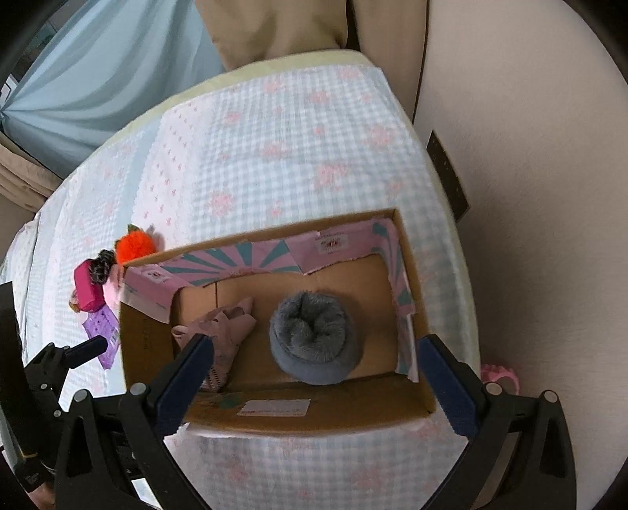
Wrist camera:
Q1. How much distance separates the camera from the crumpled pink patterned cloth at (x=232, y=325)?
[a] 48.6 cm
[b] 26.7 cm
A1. b

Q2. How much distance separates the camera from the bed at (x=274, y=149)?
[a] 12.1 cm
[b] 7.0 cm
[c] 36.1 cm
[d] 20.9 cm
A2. c

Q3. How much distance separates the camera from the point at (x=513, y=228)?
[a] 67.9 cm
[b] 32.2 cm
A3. b

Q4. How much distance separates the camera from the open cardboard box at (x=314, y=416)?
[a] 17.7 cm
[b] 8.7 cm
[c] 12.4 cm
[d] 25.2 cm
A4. a

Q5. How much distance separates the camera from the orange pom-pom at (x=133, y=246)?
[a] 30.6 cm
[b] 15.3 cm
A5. a

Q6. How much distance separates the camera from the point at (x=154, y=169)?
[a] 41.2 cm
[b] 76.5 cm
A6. a

